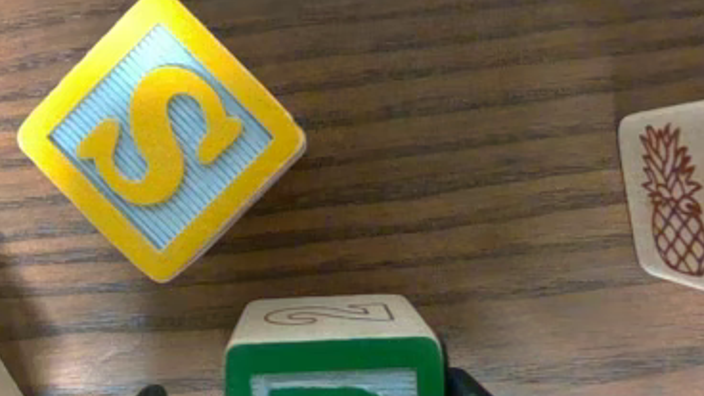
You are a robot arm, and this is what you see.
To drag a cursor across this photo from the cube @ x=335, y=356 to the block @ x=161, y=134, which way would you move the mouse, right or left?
left

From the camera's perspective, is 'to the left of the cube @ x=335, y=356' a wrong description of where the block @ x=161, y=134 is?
no

